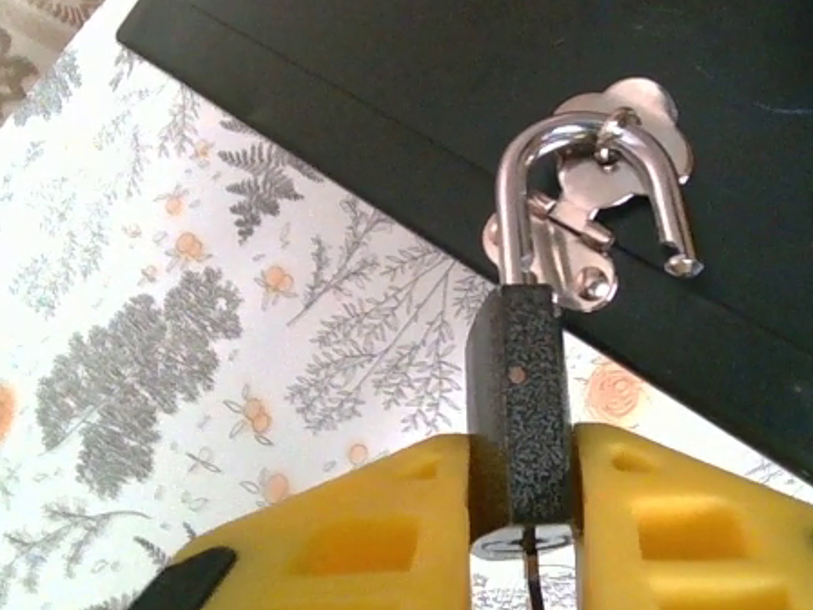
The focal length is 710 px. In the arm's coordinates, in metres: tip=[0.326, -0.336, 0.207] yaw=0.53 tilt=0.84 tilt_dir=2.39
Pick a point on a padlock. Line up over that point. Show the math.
Padlock: at (523, 492)
Going straight down, the gripper lands at: (524, 461)
Error right in the picture ≈ 0.005 m
Error up in the picture ≈ -0.003 m
Picture right, in the arm's axes = (cos(yaw), sin(yaw)) = (cos(0.53), sin(0.53)) = (0.863, 0.506)
Picture up, in the arm's axes = (-sin(yaw), cos(yaw)) = (-0.506, 0.863)
Move = error right * picture right + error up * picture up = 0.005 * (0.863, 0.506) + (-0.003) * (-0.506, 0.863) = (0.006, 0.000) m
New position = tip + move = (0.326, -0.336) + (0.006, 0.000) = (0.332, -0.336) m
Length of the move = sqrt(0.006^2 + 0.000^2) = 0.006 m
Already lined up (within 0.02 m)? 0.006 < 0.02, so yes
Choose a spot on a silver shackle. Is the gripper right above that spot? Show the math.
Silver shackle: at (574, 129)
Going straight down, the gripper lands at: (524, 461)
Error right in the picture ≈ 0.010 m
Error up in the picture ≈ 0.046 m
Picture right, in the arm's axes = (cos(yaw), sin(yaw)) = (cos(0.53), sin(0.53)) = (0.863, 0.506)
Picture up, in the arm's axes = (-sin(yaw), cos(yaw)) = (-0.506, 0.863)
Move = error right * picture right + error up * picture up = 0.010 * (0.863, 0.506) + 0.046 * (-0.506, 0.863) = (-0.015, 0.045) m
New position = tip + move = (0.326, -0.336) + (-0.015, 0.045) = (0.311, -0.291) m
Length of the move = sqrt((-0.015)^2 + 0.045^2) = 0.047 m
Lined up (within 0.02 m)? 0.047 >= 0.02, so no
